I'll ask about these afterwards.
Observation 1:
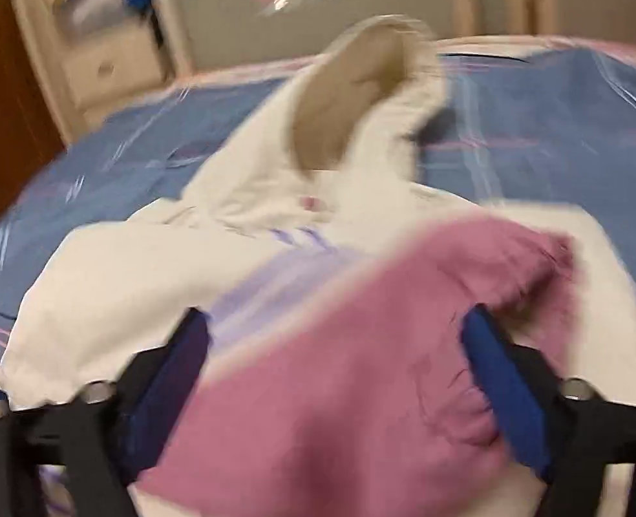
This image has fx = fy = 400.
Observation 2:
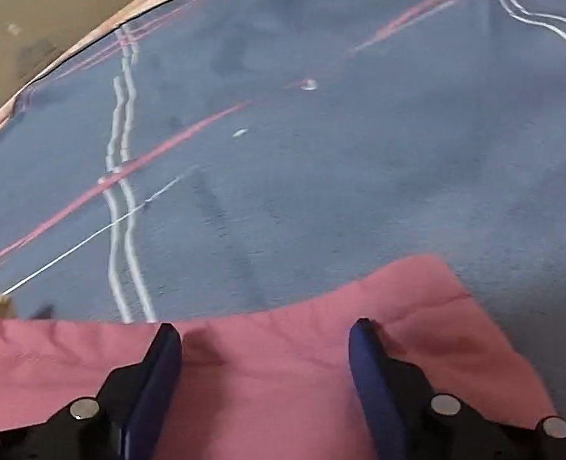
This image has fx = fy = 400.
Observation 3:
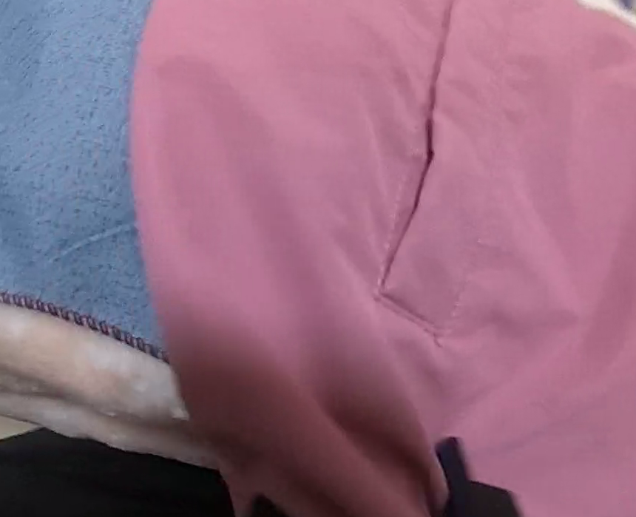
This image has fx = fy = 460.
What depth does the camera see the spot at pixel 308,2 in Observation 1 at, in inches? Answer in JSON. {"estimate_in": 31.3}
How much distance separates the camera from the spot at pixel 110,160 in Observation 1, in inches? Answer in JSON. {"estimate_in": 23.3}
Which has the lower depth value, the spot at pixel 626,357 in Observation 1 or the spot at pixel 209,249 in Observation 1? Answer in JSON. {"estimate": "spot at pixel 626,357 in Observation 1"}
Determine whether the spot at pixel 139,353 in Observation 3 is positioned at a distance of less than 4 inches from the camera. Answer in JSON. {"estimate": true}
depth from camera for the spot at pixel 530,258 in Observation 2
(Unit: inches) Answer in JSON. {"estimate_in": 4.5}
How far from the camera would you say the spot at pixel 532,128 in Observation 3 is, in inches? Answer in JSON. {"estimate_in": 4.7}
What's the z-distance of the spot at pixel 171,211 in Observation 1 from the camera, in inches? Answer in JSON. {"estimate_in": 14.0}
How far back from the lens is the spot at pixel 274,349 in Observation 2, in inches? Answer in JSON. {"estimate_in": 5.0}
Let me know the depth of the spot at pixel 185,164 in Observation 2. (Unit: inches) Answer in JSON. {"estimate_in": 8.6}
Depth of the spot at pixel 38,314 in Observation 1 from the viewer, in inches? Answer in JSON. {"estimate_in": 11.2}
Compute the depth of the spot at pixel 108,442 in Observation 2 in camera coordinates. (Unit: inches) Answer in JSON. {"estimate_in": 2.7}
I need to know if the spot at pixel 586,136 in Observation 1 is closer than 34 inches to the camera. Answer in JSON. {"estimate": true}
